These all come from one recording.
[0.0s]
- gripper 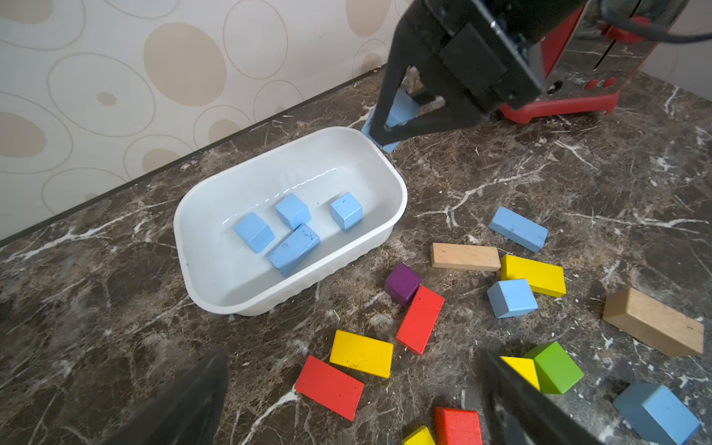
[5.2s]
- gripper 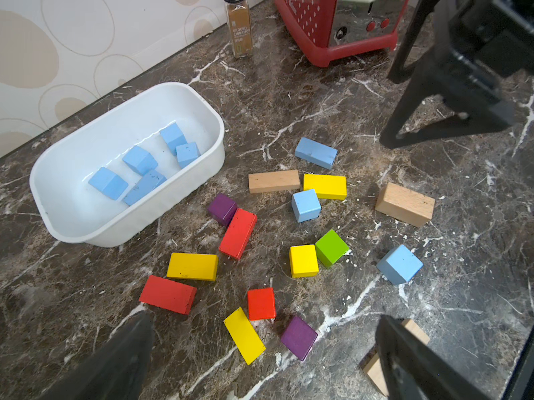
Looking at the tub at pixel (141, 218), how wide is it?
~0.169 meters

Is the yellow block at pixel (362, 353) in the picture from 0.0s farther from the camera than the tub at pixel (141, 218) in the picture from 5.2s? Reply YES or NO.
NO

